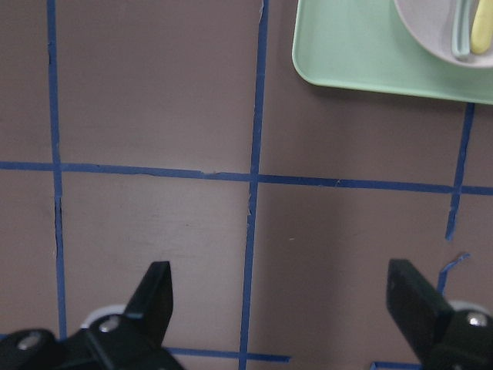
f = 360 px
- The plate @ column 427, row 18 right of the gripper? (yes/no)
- Yes
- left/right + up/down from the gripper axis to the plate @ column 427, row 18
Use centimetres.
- Move 17.1cm right and 16.5cm up.
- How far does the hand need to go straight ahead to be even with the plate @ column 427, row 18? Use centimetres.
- Close to 27.3cm.
